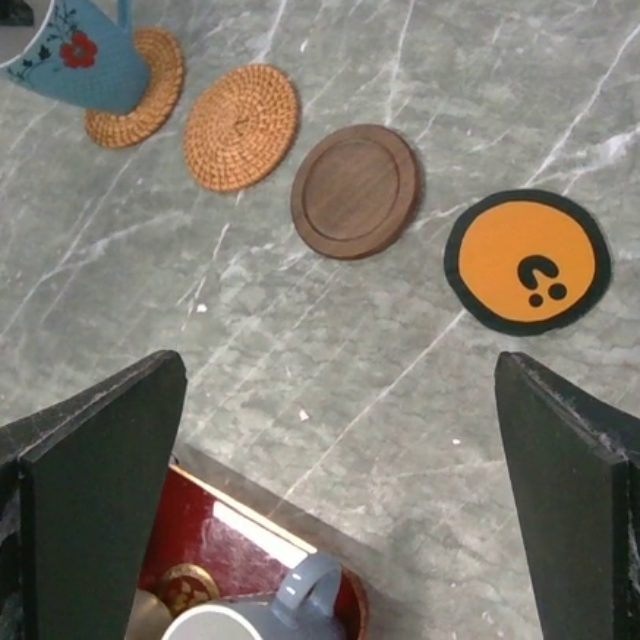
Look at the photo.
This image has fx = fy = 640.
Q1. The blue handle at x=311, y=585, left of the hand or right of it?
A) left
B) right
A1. A)

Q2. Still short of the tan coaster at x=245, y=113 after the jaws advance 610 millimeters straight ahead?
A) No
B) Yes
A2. A)

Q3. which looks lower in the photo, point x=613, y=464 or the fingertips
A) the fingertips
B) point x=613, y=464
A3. B)

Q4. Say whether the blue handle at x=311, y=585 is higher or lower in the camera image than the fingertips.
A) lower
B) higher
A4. A)

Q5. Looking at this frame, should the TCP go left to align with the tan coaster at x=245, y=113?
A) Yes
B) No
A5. A)

